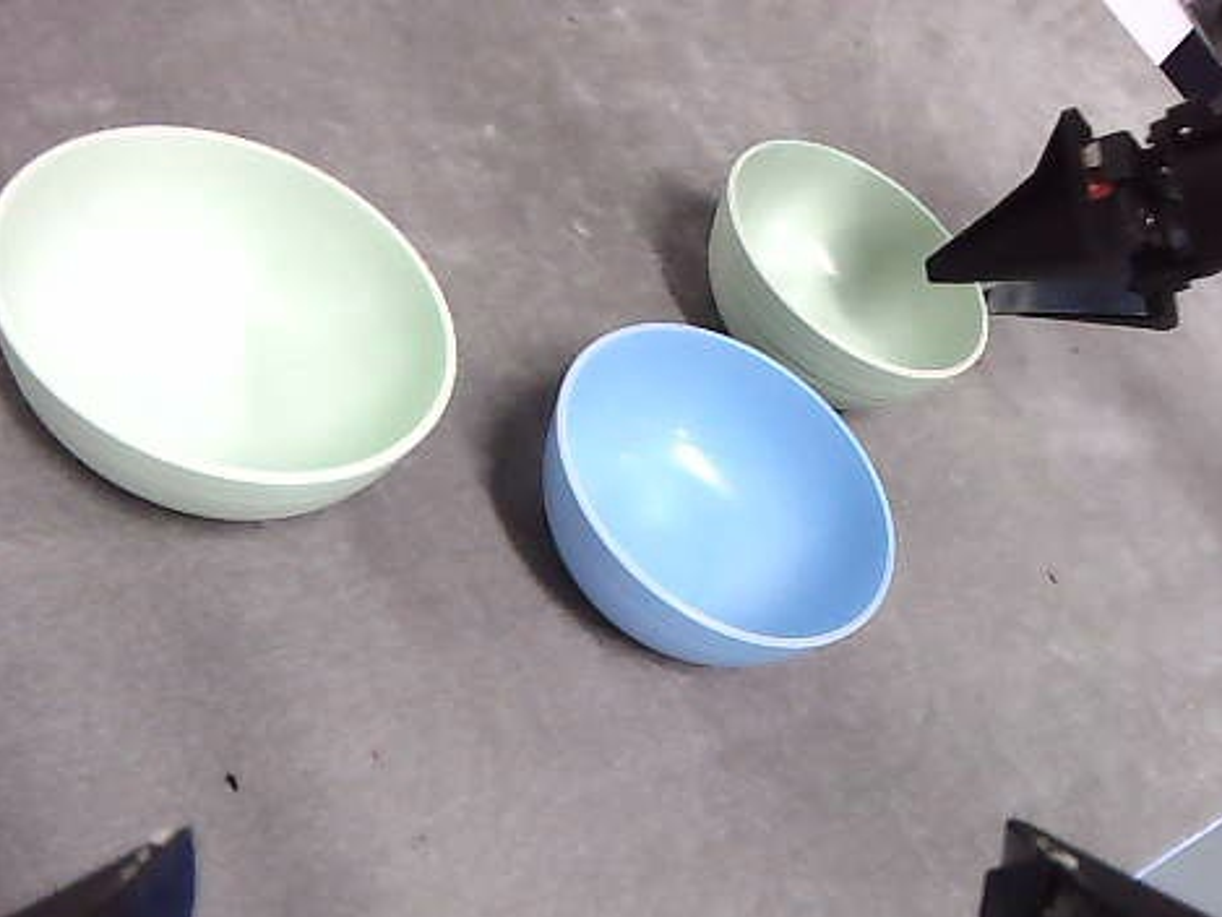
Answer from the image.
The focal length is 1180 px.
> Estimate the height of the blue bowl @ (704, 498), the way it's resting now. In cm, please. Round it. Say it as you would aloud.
six centimetres
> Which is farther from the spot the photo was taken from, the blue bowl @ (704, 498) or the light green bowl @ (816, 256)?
the light green bowl
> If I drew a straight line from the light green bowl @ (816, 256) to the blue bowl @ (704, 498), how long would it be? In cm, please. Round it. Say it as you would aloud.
nineteen centimetres
